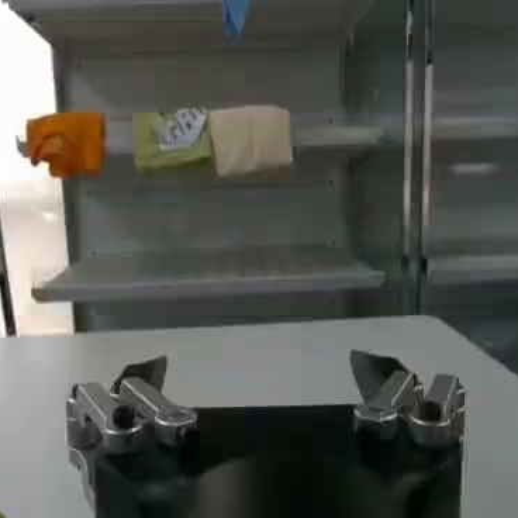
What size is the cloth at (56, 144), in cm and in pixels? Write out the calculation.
Physical span: about 19.0 cm
Endpoints: (27, 144), (104, 144)
Apparent span = 104 - 27 = 77 px
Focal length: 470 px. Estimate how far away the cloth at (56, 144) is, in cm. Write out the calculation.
Depth = focal length * physical span / apparent span = 470 * 19.0 / 77 = 116.0 cm
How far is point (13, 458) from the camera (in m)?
0.369
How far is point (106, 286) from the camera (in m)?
1.181
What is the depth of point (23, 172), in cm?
170.7
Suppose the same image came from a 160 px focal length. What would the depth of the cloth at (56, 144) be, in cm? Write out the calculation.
Depth = focal length * physical span / apparent span = 160 * 19.0 / 77 = 39.5 cm
